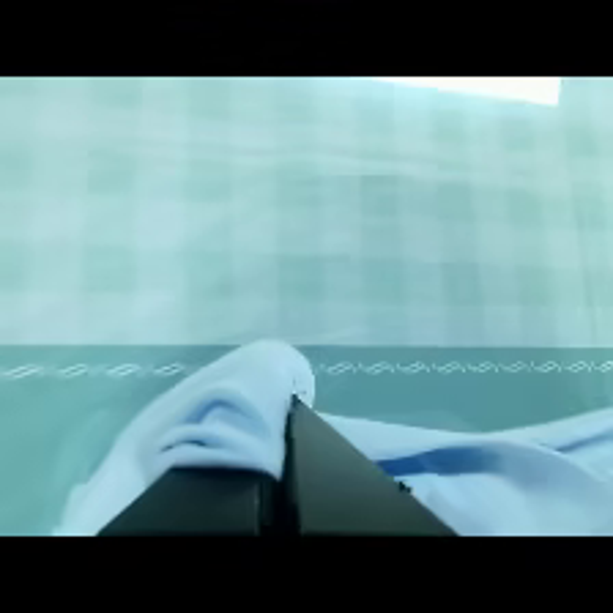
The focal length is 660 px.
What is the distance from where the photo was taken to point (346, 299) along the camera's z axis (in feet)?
1.79

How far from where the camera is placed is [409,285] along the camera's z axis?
22.33 inches

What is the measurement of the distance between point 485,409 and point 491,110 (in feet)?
0.94

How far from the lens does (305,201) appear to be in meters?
0.55

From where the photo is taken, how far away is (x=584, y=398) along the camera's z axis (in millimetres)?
601

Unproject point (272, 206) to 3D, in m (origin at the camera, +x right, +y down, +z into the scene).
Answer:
(-0.011, -0.092, 0.543)

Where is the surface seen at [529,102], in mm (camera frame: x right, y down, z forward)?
(240, -212, 647)

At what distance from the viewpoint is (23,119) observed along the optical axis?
49.1 centimetres

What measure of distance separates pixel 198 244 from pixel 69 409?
6.20 inches

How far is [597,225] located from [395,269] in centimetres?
23.2

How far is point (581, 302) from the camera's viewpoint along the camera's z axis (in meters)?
0.62

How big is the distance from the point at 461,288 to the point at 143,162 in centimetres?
29.2

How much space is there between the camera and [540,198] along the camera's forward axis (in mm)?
630

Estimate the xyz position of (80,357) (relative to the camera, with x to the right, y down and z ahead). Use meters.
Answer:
(-0.146, 0.028, 0.467)

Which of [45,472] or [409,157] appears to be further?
[409,157]

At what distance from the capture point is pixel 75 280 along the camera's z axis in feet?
1.57

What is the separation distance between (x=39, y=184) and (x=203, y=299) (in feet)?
0.48

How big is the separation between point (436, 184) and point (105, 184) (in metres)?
0.29

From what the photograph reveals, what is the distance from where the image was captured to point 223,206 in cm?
53.0

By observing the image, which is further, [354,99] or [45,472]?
[354,99]
